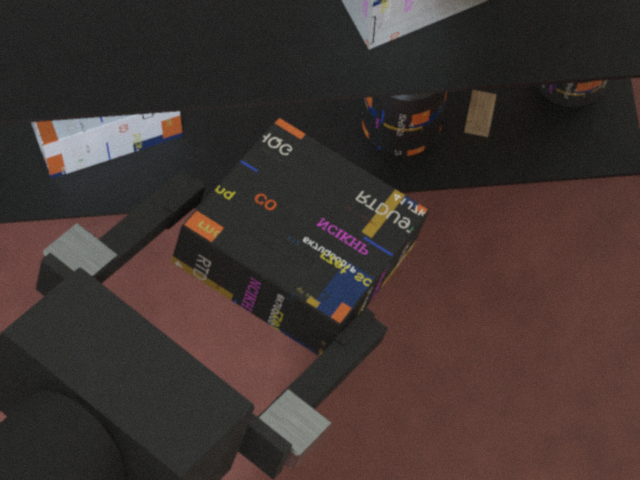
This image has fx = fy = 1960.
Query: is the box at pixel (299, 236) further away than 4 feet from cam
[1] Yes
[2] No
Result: [2] No
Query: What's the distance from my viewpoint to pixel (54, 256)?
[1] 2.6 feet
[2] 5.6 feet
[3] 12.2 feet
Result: [1] 2.6 feet
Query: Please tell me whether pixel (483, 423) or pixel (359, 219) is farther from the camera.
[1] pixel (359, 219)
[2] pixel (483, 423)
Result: [2] pixel (483, 423)
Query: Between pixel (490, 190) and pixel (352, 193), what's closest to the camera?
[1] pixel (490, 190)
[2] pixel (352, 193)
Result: [2] pixel (352, 193)
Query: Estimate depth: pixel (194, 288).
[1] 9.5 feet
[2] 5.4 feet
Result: [2] 5.4 feet
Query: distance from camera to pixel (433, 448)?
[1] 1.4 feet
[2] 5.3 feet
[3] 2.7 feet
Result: [2] 5.3 feet
